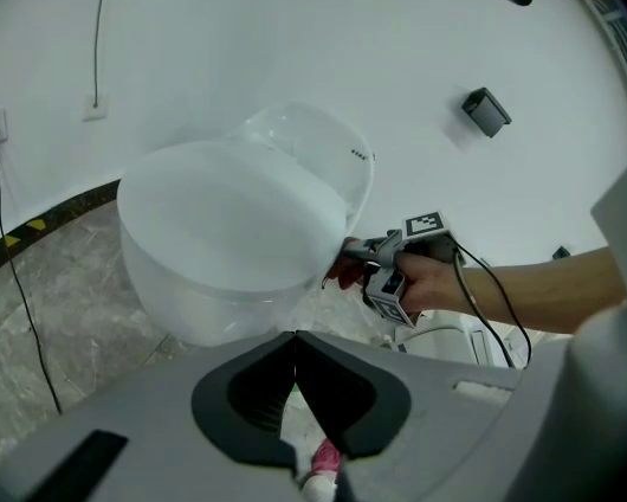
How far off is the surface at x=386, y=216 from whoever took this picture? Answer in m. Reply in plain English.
0.828 m from the camera.
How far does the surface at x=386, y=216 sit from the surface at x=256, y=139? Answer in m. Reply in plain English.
It comes to 0.664 m.
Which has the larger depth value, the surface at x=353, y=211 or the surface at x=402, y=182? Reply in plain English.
The surface at x=402, y=182 is further away.
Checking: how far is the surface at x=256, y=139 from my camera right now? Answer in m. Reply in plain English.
Around 0.421 m.
